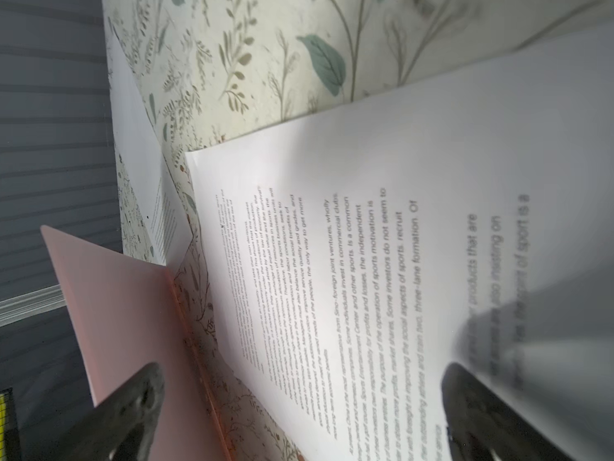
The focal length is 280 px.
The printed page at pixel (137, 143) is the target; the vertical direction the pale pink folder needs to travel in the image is up.
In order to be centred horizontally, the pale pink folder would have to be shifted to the right.
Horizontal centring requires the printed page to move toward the right.
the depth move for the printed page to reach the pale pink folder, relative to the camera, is closer
